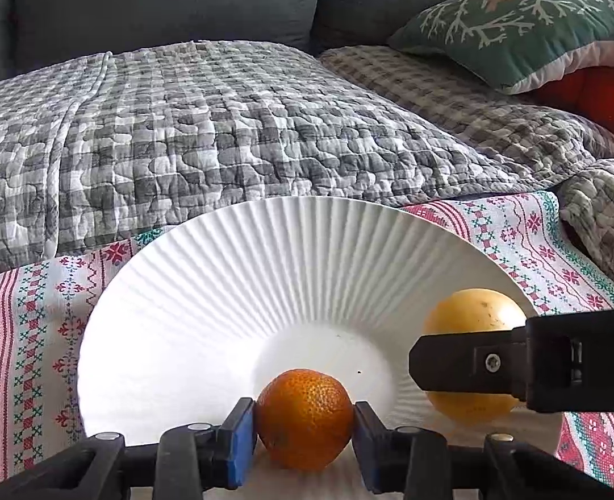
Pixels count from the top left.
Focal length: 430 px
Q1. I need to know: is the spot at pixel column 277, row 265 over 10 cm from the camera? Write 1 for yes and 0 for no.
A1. 1

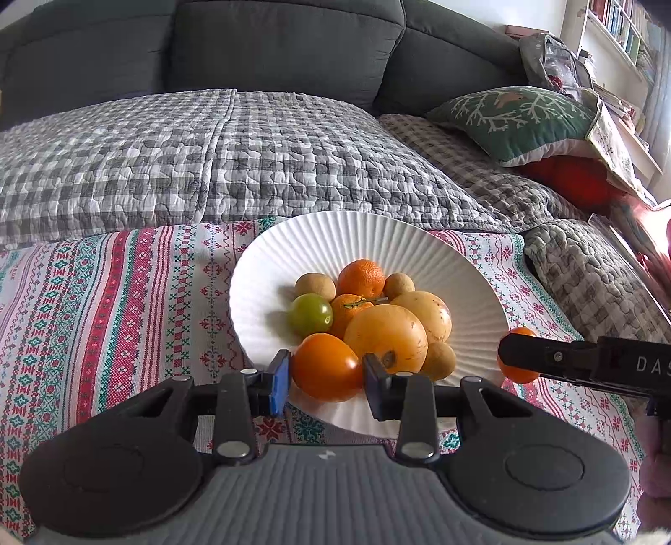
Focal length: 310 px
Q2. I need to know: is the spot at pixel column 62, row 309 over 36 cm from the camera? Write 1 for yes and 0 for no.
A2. 0

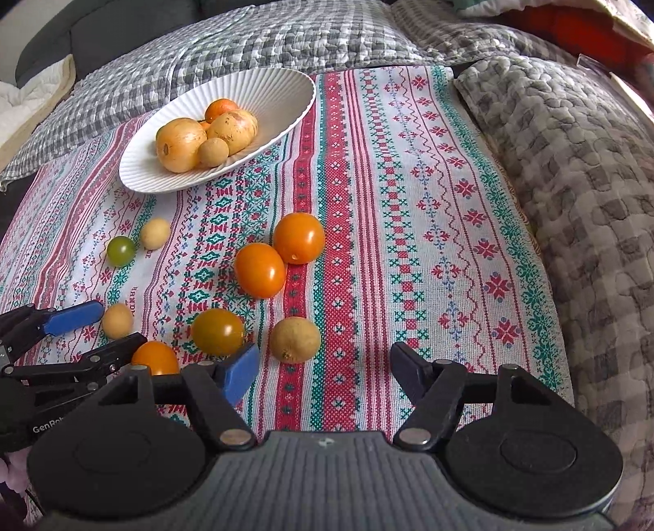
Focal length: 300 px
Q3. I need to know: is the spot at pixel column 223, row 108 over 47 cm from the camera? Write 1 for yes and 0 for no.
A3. 0

